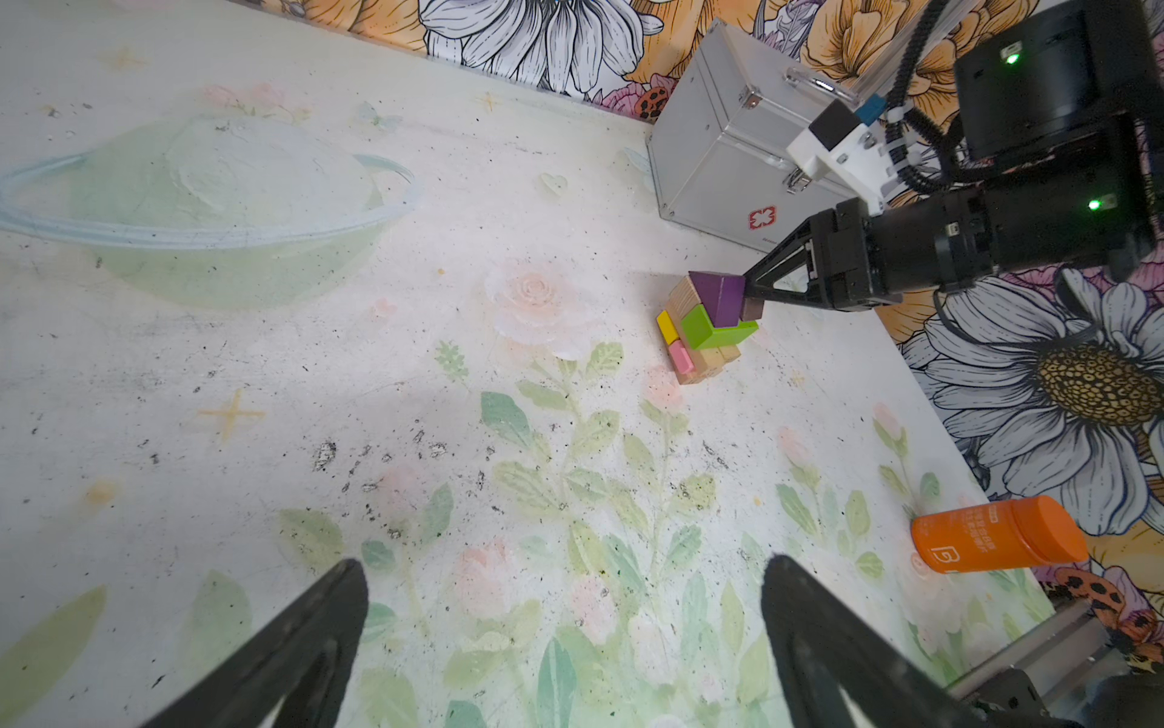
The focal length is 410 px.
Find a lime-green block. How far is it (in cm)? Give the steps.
Position in the image: (705, 337)
Opposite edges: (682, 321), (741, 340)
Size in the image = √((741 − 682)² + (340 − 321)²) = 62 px
Real size ≈ 5.7 cm
Depth = focal length × real size / size in the image = 410 × 5.7 / 62 = 37.7 cm
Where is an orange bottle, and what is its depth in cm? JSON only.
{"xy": [1024, 532], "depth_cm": 35.5}
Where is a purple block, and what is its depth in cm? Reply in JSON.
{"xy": [717, 286], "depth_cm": 35.0}
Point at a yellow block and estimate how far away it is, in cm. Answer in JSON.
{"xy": [668, 332], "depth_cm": 40.6}
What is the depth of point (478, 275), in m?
0.377
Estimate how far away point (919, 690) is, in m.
0.060
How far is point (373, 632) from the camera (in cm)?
23.2
